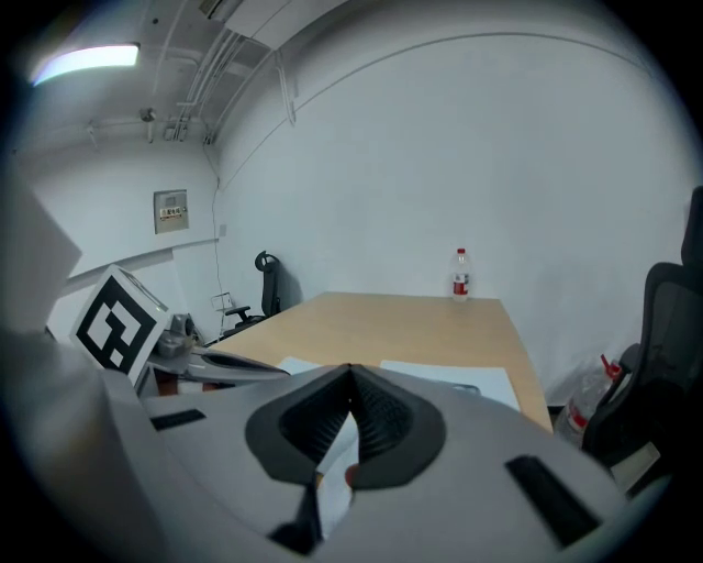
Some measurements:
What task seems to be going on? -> The gripper seems to be handling something white near a wooden table, though the exact task isn't clear.
Give the 3D distance separating the spot at pixel (281, 220) and the sheet @ (456, 381). -> 53.8 inches
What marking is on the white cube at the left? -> It has a black and white square marker pattern, like a fiducial tag.
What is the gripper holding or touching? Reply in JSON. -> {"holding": "something white, not clearly identifiable"}
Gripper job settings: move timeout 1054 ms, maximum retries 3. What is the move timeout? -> The move timeout is 1054 ms.
